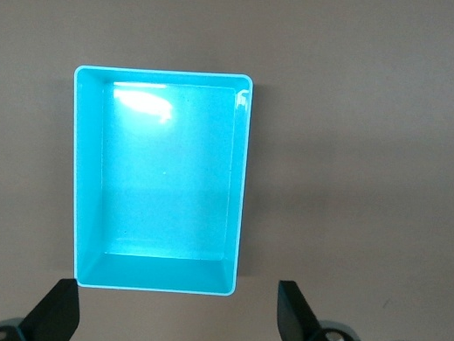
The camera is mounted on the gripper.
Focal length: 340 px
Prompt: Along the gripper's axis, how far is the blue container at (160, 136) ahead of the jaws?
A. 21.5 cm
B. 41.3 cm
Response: B

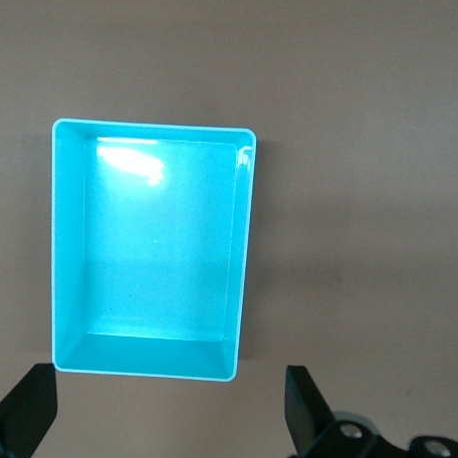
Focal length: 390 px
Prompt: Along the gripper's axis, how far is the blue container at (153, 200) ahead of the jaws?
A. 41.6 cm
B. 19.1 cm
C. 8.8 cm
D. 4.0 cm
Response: A

